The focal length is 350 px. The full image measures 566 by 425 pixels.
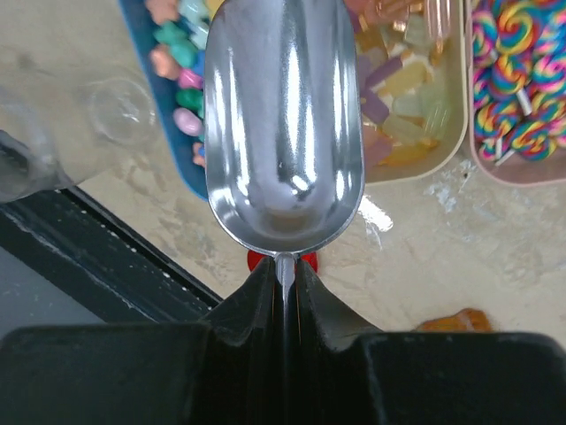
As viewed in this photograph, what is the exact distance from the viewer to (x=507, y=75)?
211 millimetres

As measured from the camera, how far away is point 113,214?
343 millimetres

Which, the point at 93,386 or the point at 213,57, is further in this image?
the point at 213,57

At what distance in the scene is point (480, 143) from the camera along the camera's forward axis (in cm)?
24.7

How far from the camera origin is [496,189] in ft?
0.896

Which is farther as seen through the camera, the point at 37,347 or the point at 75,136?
the point at 75,136

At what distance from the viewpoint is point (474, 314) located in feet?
1.045

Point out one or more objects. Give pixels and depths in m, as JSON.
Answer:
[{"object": "shiny metal scoop", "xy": [283, 133], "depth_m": 0.125}]

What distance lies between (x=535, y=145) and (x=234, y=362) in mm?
272

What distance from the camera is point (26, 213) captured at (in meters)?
0.353

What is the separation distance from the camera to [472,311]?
32.1cm

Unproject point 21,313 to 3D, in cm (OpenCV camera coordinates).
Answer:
(-32.8, 11.7, 41.9)

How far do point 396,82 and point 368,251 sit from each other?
145 millimetres

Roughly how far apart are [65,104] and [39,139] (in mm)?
45

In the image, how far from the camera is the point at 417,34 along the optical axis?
22.0 cm

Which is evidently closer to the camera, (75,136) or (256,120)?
(256,120)

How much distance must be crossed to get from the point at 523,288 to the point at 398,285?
0.355 ft

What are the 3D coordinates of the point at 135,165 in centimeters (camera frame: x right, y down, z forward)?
(-14.1, -4.8, 31.6)
